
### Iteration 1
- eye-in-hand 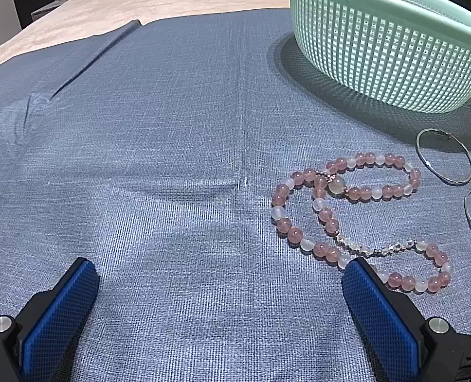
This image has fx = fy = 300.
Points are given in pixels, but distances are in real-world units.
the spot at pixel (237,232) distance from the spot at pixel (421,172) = 4 inches.

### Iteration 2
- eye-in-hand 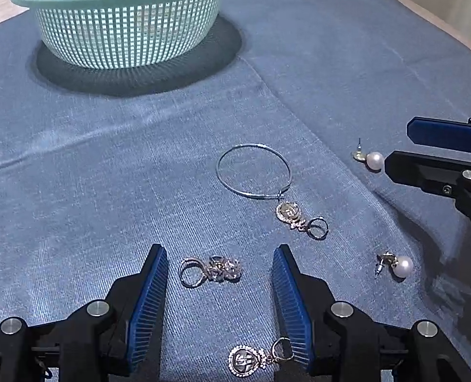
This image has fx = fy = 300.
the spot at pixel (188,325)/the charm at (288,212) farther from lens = The charm at (288,212).

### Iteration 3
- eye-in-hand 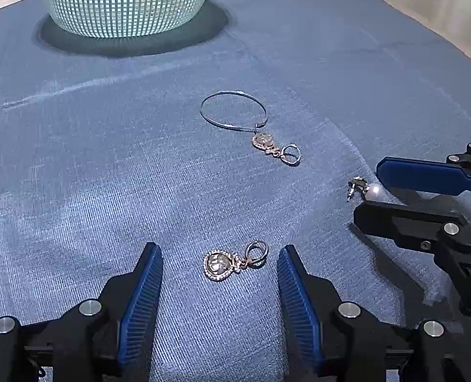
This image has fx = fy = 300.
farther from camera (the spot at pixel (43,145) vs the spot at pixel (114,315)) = The spot at pixel (43,145).
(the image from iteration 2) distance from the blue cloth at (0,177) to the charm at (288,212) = 7 inches.
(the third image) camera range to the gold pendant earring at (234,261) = 5 inches.

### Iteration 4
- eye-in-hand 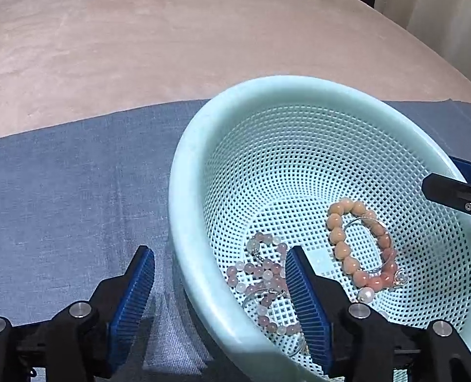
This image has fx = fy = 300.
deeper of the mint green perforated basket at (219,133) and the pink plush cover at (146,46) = The pink plush cover.
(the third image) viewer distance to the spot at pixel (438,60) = 14 inches.
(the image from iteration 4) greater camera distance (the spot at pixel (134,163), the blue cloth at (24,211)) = The spot at pixel (134,163).
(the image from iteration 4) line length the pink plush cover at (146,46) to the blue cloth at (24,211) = 11 inches.
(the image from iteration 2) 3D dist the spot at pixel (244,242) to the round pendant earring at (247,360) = 2 inches.
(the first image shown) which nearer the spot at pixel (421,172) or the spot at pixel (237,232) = The spot at pixel (237,232).
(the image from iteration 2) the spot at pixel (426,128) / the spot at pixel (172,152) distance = 6 inches.
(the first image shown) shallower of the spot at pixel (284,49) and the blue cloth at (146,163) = The blue cloth at (146,163).
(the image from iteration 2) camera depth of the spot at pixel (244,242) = 6 inches.
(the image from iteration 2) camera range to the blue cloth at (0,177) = 6 inches.
